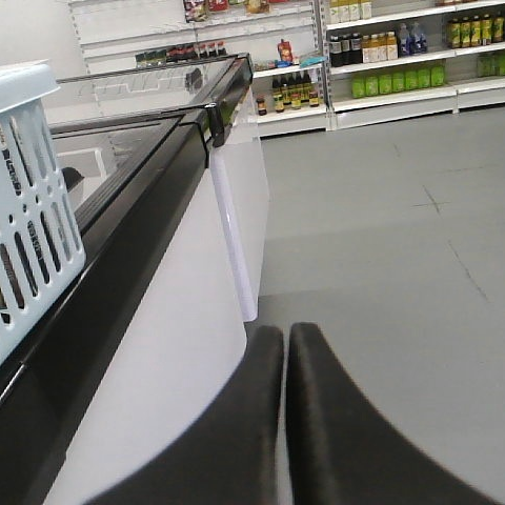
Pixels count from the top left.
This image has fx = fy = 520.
Prompt: Is the basket at [12, 210] on the gripper's right or left side?
Response: Relative to my fingers, the basket at [12, 210] is on my left.

Prompt: Looking down the gripper's axis, how far ahead of the tips is the basket at [12, 210]? A rough figure will do.
Response: The approach depth from the fingertips to the basket at [12, 210] is about 20 cm.

